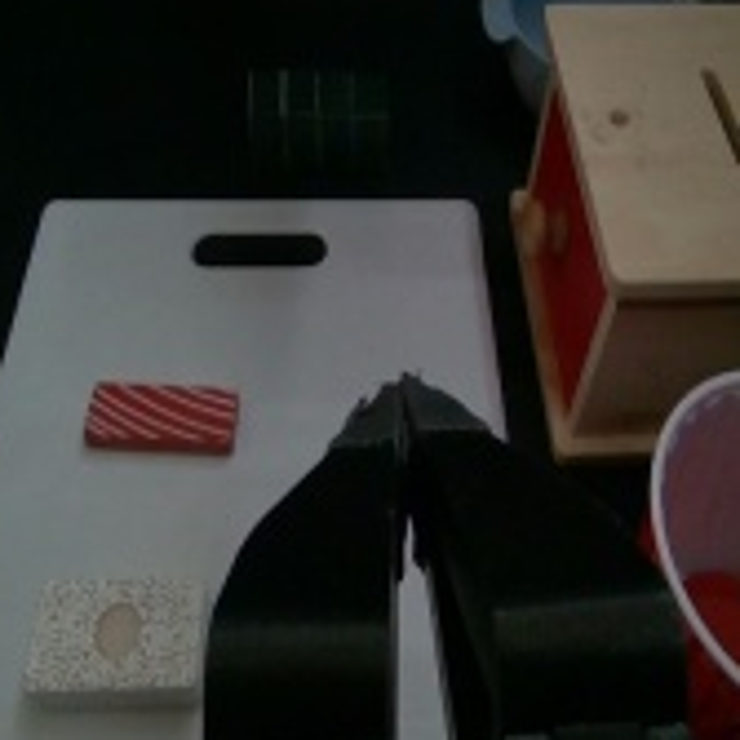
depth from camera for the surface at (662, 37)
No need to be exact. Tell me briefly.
Somewhere near 354 mm.
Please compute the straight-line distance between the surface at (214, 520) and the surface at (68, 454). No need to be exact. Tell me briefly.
About 80 mm.
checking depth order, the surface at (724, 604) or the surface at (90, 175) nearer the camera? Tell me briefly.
The surface at (724, 604), by the look of it.
